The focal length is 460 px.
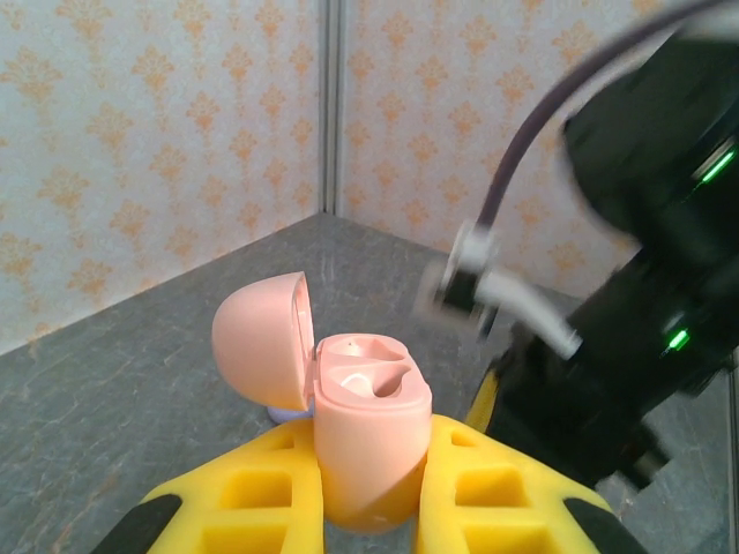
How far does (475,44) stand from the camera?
690mm

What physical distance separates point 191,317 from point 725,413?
2.117 feet

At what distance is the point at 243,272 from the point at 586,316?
1.870 feet

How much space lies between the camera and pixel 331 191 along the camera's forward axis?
3.088ft

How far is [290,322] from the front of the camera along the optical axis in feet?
0.23

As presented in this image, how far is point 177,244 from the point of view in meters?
0.70

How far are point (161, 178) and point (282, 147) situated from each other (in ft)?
0.81

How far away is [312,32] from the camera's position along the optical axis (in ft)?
2.58

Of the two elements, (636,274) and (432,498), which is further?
(636,274)

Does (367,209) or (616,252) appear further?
(367,209)

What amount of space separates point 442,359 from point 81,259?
48.1 centimetres

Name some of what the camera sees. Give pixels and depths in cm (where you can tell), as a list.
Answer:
- hinged lid (262, 339): 7.1 cm
- glossy pink round charging case (367, 398)

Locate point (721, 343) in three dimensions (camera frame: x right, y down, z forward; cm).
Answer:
(15.0, 2.7, 18.9)

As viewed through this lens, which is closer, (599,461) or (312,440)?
(312,440)

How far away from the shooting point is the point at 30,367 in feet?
1.65

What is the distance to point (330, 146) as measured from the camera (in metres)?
0.89

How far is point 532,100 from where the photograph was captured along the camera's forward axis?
27.25 inches

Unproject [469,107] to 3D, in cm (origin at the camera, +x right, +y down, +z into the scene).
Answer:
(17.1, -27.6, 73.3)
